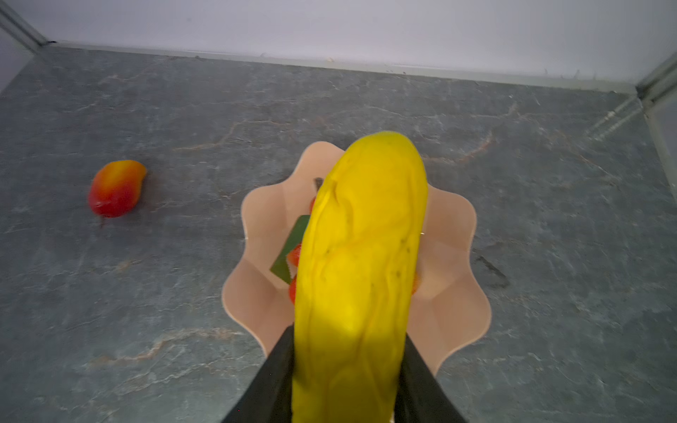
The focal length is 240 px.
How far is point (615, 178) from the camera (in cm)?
31.4
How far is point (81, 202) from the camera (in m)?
0.35
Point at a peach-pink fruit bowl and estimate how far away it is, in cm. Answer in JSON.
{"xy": [450, 310], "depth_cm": 22.4}
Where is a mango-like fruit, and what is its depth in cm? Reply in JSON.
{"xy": [116, 184], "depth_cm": 31.0}
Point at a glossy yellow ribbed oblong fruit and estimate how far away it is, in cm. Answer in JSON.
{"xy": [363, 232], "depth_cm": 6.9}
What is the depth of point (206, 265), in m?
0.30
